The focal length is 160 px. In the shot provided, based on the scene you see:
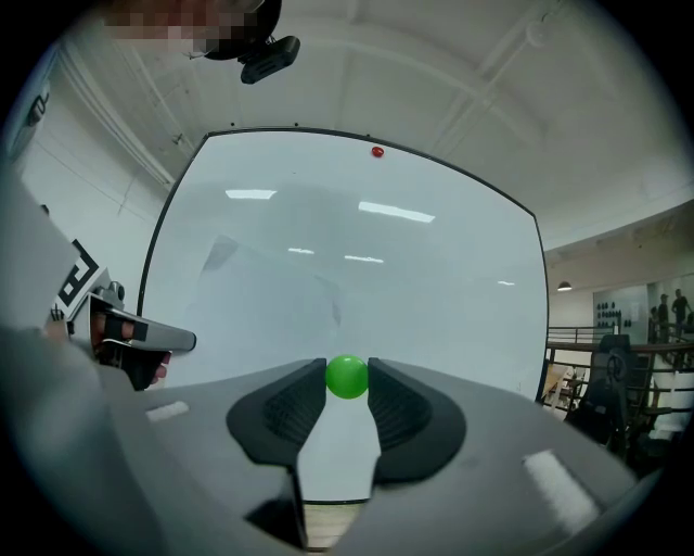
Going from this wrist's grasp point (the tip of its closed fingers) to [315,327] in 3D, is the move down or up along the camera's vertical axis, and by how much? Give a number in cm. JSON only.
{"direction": "down", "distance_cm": 2.7}

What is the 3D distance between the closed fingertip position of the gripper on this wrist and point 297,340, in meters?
0.158

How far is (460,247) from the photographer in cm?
31.9

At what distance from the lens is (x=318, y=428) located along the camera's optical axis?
214mm

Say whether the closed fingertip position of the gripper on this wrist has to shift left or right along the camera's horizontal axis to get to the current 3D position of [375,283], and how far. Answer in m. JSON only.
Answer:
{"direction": "right", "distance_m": 0.054}

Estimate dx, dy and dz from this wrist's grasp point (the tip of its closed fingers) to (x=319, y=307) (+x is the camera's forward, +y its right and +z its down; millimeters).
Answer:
(147, -38, -3)

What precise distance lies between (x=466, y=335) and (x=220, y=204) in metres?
0.558

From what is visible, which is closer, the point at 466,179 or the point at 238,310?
the point at 238,310

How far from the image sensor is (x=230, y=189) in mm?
266

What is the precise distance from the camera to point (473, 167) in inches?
80.93

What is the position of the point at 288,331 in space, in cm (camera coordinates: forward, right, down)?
(24.0, -9.1, 8.7)

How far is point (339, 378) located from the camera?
101 mm

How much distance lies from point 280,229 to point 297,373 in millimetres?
245

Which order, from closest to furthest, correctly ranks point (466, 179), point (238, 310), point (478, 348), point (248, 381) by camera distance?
point (248, 381) → point (238, 310) → point (478, 348) → point (466, 179)

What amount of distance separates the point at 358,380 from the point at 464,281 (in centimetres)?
32.1

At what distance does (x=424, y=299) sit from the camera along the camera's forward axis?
0.283 metres

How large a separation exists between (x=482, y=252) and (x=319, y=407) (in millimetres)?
441

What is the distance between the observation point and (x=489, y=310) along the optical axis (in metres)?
0.306

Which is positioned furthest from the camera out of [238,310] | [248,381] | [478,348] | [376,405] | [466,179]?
[466,179]

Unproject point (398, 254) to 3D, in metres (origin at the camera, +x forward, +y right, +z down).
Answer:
(0.291, 0.093, -0.039)

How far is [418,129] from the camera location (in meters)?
1.745

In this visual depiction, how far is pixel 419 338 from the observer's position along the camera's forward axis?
269mm

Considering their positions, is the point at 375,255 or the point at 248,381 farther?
the point at 375,255

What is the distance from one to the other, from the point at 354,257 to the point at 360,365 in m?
0.196

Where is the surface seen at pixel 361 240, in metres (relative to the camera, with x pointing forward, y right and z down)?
(0.284, 0.025, -0.063)

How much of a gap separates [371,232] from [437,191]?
216mm
